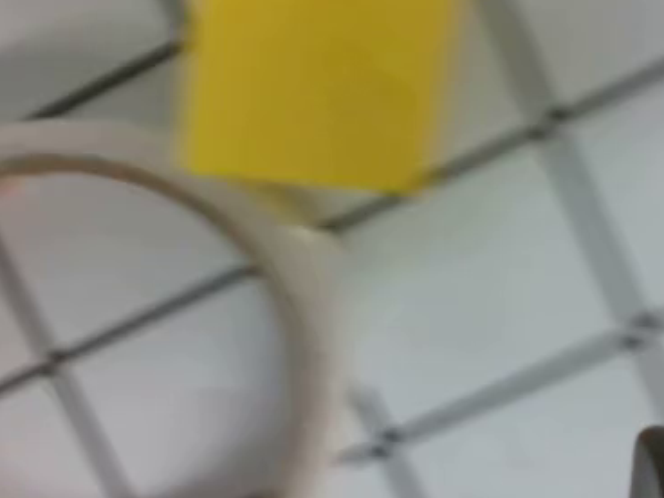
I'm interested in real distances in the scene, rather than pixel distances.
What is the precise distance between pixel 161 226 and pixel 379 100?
0.059 metres

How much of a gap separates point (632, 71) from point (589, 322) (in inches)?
1.70

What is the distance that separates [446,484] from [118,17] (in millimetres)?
99

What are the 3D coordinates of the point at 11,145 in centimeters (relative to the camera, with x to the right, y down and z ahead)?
(-5.1, -1.7, 17.9)

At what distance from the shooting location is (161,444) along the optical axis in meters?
0.202

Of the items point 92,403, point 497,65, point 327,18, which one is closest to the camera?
point 327,18

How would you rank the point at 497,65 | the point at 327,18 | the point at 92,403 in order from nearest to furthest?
the point at 327,18 → the point at 497,65 → the point at 92,403

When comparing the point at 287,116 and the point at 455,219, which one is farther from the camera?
the point at 455,219

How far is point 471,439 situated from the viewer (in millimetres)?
193

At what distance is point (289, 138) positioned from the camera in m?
0.154

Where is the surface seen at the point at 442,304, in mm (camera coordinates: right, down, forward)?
(19, 10, 190)

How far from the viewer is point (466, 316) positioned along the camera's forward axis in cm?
19.0

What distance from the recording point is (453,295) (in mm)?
190

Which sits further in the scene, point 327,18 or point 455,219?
point 455,219

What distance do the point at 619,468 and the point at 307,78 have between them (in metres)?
0.090

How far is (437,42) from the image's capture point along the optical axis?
149mm

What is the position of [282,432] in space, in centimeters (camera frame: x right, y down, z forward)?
(-0.9, 3.3, 19.7)

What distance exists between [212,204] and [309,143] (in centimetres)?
2.7

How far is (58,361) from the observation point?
20.2 centimetres

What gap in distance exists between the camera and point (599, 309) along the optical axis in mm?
186

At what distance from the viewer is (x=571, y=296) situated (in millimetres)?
187

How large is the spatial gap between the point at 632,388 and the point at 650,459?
0.286 feet

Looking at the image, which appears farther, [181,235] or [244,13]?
[181,235]
